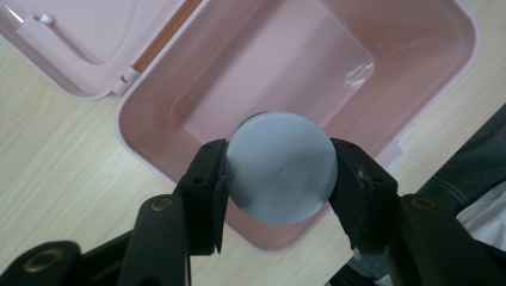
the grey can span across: 0.037 meters
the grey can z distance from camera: 0.084 meters
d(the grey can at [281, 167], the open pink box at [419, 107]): 0.152 meters
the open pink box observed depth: 0.184 meters
